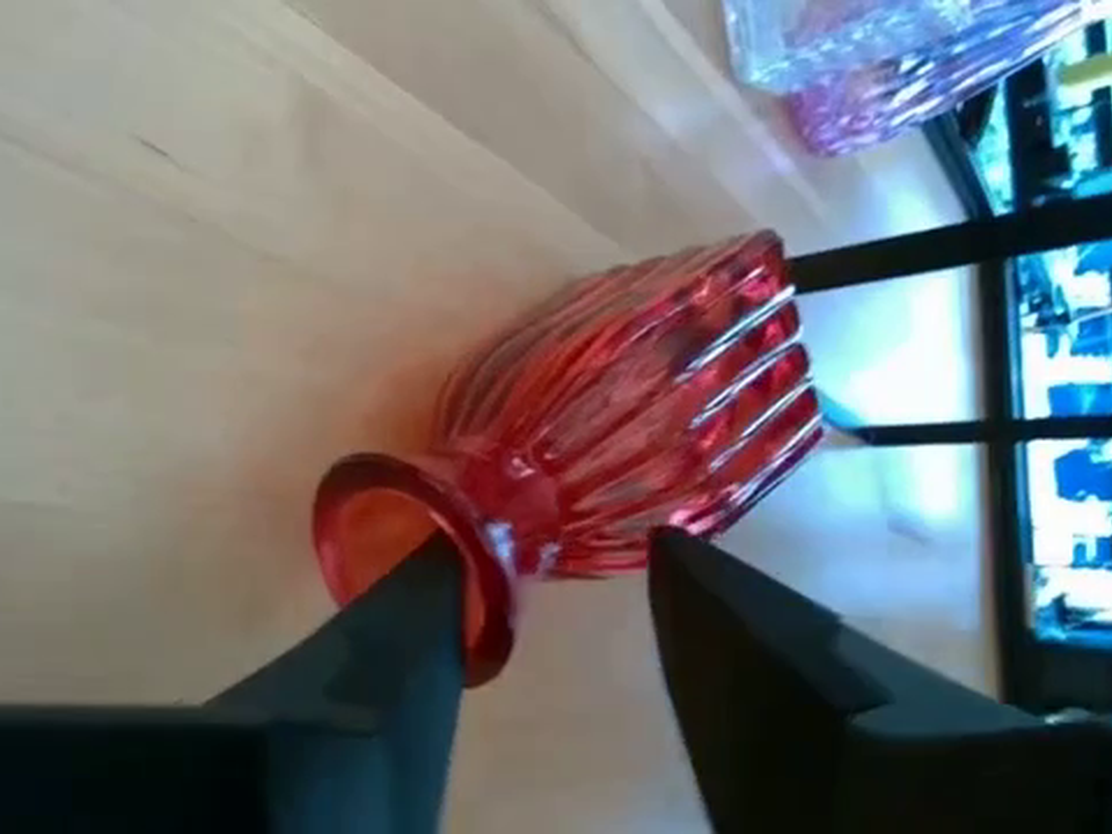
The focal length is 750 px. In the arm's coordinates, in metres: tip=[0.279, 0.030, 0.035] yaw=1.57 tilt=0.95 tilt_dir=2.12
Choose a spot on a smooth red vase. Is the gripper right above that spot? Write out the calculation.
Smooth red vase: at (626, 420)
Spot straight below the gripper: (542, 554)
Error right in the image ≈ 0.020 m
Error up in the image ≈ 0.021 m
Image right, in the arm's axes = (cos(yaw), sin(yaw)) = (cos(1.57), sin(1.57)) = (0.001, 1.000)
Image up, in the arm's axes = (-sin(yaw), cos(yaw)) = (-1.000, 0.001)
Move = error right * image right + error up * image up = 0.020 * (0.001, 1.000) + 0.021 * (-1.000, 0.001) = (-0.021, 0.020) m
Goal = tip + move = (0.279, 0.030) + (-0.021, 0.020) = (0.258, 0.050) m
Distance to move = sqrt((-0.021)^2 + 0.020^2) = 0.029 m
Lined up (within 0.02 m)? 0.029 >= 0.02, so no
